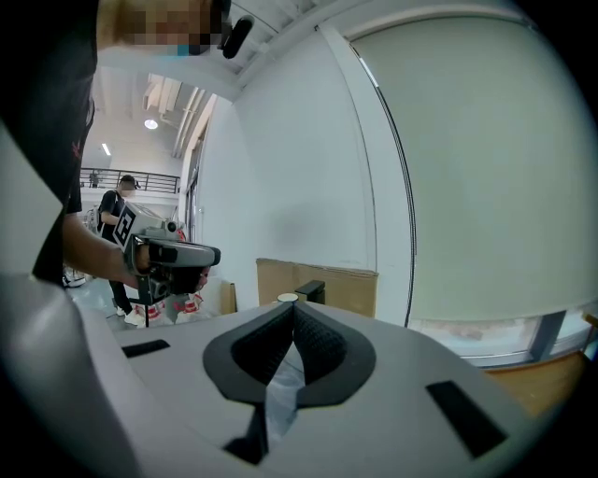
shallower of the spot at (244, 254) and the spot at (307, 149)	spot at (307, 149)
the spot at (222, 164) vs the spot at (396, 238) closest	spot at (396, 238)
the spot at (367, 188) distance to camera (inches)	16.1
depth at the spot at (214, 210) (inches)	52.9
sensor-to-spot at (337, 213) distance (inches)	19.0
